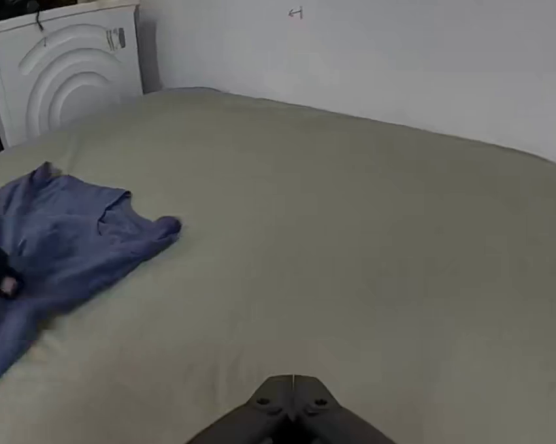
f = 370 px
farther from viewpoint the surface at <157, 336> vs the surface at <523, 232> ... The surface at <523, 232>
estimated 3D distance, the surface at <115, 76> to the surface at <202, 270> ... 107 centimeters
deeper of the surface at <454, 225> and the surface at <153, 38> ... The surface at <153, 38>
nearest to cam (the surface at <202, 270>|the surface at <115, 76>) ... The surface at <202, 270>
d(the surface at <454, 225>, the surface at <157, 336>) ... 42 centimeters
